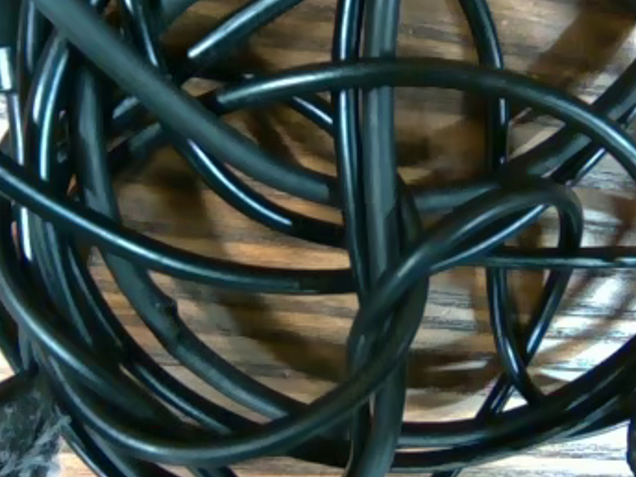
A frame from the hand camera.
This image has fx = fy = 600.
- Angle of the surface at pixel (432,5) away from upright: 89°
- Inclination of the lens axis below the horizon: 63°
